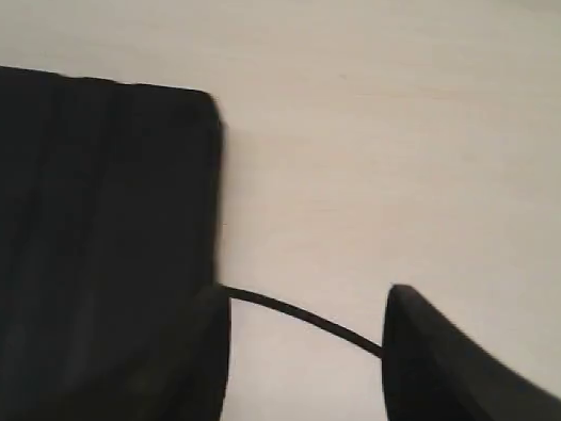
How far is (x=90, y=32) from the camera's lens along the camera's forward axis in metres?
0.45

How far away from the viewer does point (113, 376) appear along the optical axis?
0.255ft

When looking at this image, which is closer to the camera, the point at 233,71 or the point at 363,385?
the point at 363,385

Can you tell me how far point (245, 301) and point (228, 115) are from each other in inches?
6.01

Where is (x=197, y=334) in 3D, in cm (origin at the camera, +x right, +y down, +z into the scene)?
(-1.4, 2.1, 9.1)

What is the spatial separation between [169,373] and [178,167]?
0.913 ft

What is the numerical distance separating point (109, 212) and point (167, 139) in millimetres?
63

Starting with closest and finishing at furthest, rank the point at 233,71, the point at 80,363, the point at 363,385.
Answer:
the point at 80,363 < the point at 363,385 < the point at 233,71

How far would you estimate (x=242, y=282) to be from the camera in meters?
0.38

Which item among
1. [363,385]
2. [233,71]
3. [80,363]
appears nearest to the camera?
[80,363]

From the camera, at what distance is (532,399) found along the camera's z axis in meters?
0.07

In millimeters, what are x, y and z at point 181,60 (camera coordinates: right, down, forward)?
(-83, -127, 445)

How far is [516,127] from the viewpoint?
1.476 ft

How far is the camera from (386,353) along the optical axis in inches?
4.52

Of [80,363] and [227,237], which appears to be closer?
[80,363]

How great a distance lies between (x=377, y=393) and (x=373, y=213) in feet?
0.43

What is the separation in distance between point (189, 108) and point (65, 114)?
8.1cm

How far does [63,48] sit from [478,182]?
1.175ft

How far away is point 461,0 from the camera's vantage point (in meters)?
0.50

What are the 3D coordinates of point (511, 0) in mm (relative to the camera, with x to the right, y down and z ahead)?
(223, -203, 501)

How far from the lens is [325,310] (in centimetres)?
37.9

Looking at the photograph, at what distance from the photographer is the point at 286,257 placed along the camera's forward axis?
0.39 meters
